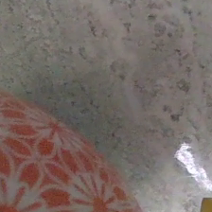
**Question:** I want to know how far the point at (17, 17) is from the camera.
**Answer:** Approximately 0.096 metres

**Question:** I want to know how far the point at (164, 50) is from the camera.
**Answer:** Approximately 0.090 metres

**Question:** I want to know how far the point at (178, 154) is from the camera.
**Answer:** Approximately 0.108 metres

